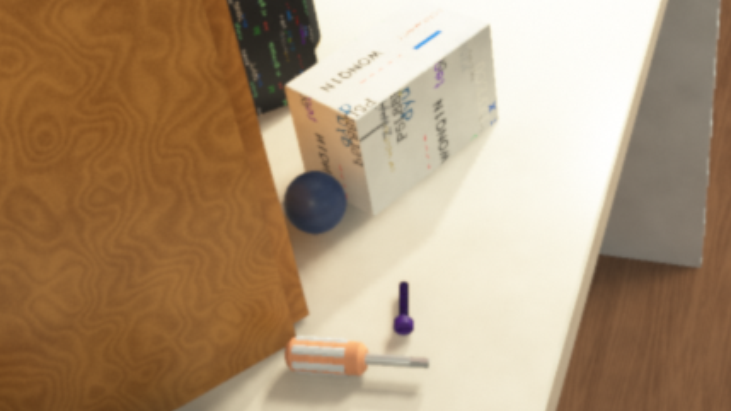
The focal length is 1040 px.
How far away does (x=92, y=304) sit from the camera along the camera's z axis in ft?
1.635

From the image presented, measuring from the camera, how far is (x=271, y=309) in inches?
22.43

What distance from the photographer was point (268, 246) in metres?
0.544

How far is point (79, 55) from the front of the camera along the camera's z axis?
1.401ft

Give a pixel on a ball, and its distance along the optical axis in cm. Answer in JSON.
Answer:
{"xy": [314, 202], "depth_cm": 63.2}

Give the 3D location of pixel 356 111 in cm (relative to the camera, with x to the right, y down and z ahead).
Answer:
(-0.5, -5.6, 61.8)

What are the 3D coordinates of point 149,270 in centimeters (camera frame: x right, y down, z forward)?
(-10.7, 3.2, 50.7)

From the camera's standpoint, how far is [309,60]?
75.4 cm

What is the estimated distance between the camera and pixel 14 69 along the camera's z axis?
0.413 m

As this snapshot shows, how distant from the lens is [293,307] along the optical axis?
59.3 cm

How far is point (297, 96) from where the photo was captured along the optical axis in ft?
2.120

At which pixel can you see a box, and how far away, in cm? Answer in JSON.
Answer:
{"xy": [396, 101], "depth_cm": 63.2}
